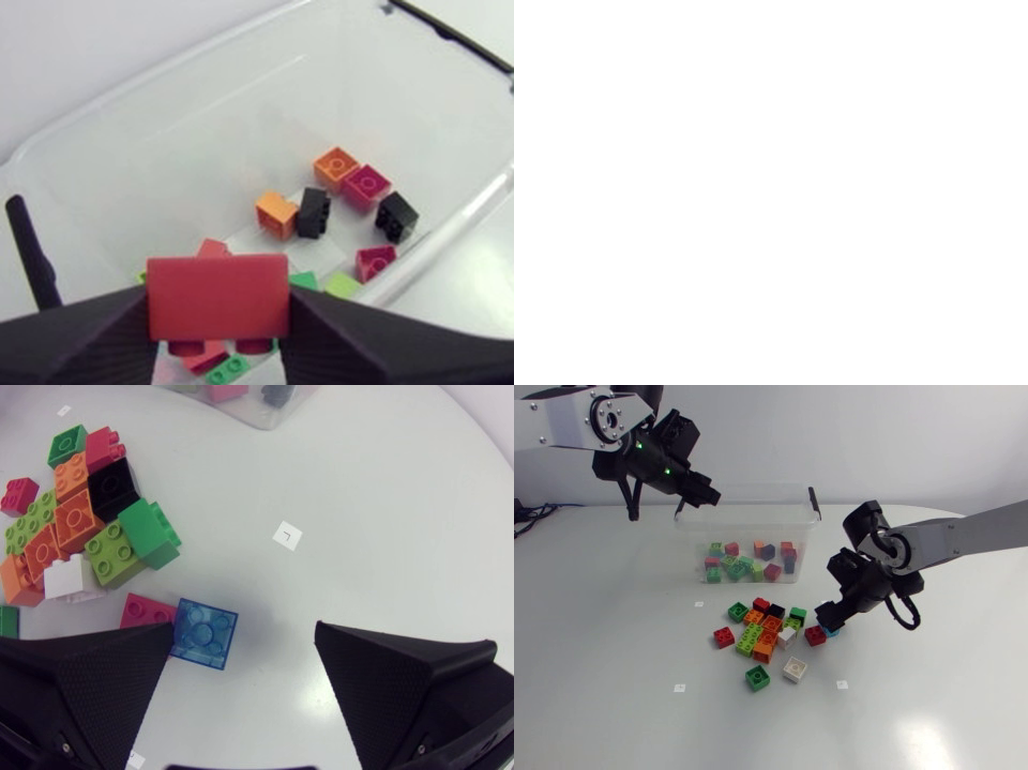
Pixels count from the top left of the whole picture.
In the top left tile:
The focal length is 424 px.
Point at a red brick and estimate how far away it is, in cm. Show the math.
Position in the image: (219, 296)
Endpoints: (216, 252), (218, 340)
Size in the image = sqrt((218 - 216)^2 + (340 - 252)^2) = 88 px
True size ≈ 2.1 cm
Depth = focal length * true size / size in the image = 424 * 2.1 / 88 = 10.1 cm
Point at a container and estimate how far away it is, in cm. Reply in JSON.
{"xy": [488, 156], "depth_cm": 24.4}
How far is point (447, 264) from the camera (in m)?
0.323
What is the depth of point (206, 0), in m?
0.523
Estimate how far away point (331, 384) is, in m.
0.062
